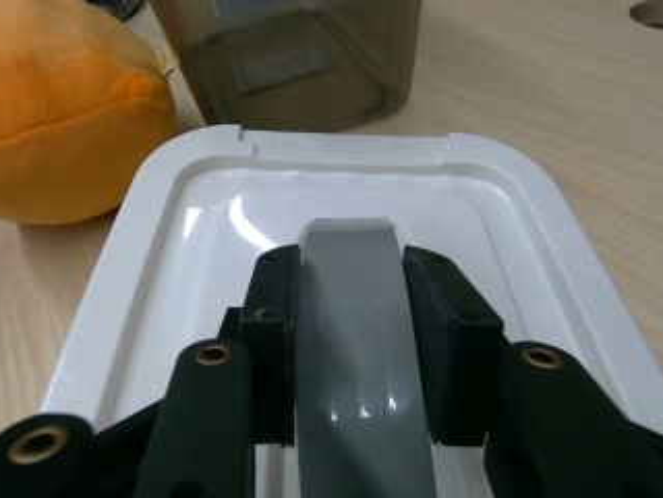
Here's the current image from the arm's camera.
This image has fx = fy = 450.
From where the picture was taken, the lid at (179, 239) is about 15.2 cm away.
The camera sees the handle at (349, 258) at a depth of 9.2 cm.
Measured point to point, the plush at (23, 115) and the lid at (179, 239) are 9.4 cm apart.
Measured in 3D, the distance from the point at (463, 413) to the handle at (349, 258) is 3.6 cm.
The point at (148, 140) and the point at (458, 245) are 15.5 cm apart.
